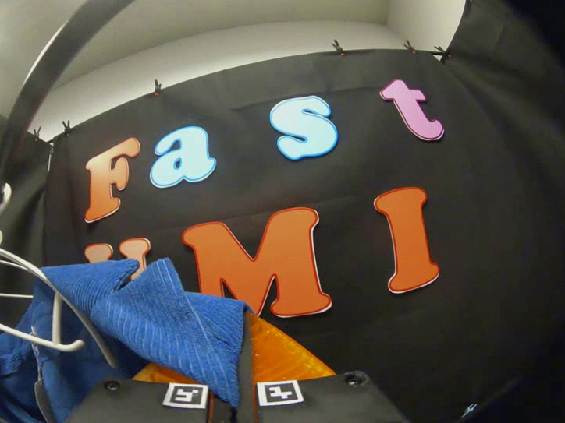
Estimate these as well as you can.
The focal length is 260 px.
Input: Is the point at column 171, row 118 more distant from the camera than 1600 millimeters?
Output: no
Input: closer one? the point at column 288, row 26 / the point at column 298, row 127
Output: point at column 298, row 127
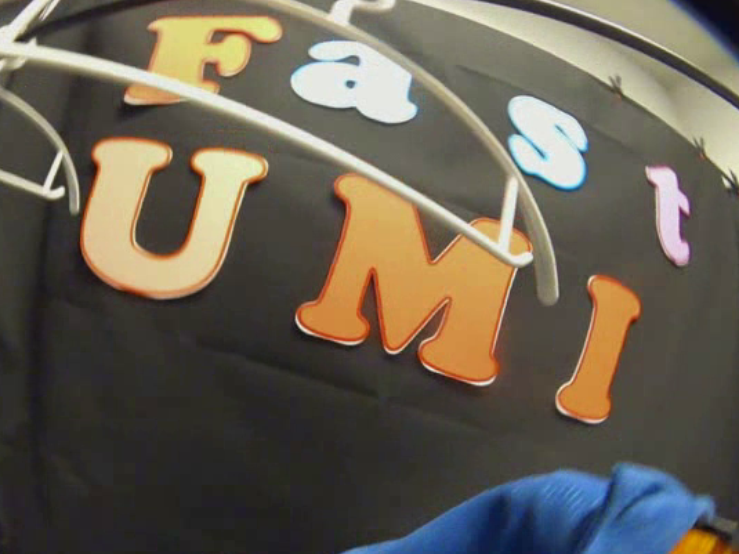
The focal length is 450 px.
Input: Is the point at column 75, row 535 more distant from the camera than 400 millimeters?
Output: yes
